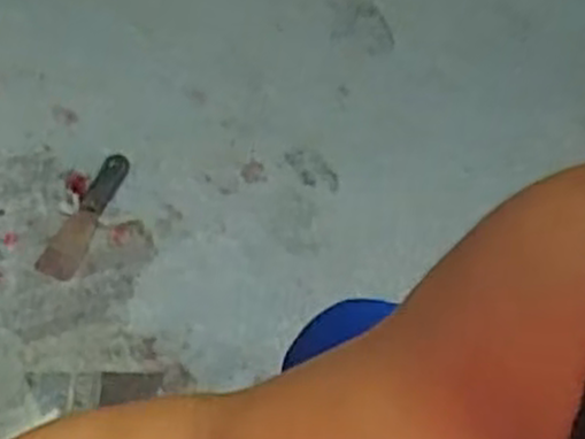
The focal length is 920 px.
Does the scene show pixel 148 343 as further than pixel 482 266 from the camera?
Yes

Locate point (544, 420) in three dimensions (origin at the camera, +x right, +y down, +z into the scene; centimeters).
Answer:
(7.7, 6.1, 29.7)

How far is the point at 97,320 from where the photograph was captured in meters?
1.040

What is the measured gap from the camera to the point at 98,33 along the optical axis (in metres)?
1.424

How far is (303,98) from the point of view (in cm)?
131.4

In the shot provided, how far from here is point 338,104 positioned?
1.322 metres

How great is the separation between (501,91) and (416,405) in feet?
3.710

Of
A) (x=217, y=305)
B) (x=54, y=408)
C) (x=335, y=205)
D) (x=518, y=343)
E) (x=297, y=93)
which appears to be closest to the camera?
(x=518, y=343)

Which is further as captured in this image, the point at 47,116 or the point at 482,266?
the point at 47,116

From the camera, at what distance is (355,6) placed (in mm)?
1420

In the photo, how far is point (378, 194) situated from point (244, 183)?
175 mm

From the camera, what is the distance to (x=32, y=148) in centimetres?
122.3

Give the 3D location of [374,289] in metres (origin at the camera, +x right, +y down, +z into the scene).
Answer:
(0.095, 0.082, 1.110)

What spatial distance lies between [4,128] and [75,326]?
35.4cm

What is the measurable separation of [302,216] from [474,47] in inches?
17.26

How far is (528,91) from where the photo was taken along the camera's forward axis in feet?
4.678

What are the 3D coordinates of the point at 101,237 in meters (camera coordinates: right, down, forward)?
(-0.233, 0.022, 1.107)

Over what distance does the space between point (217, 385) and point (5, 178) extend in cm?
42.0

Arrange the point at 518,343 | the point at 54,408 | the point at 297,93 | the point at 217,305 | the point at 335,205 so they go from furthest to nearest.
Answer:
1. the point at 297,93
2. the point at 335,205
3. the point at 217,305
4. the point at 54,408
5. the point at 518,343

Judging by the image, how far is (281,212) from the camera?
1175mm

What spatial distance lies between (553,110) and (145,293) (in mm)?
708

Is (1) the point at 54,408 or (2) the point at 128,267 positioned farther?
(2) the point at 128,267

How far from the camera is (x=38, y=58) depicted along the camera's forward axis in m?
1.328
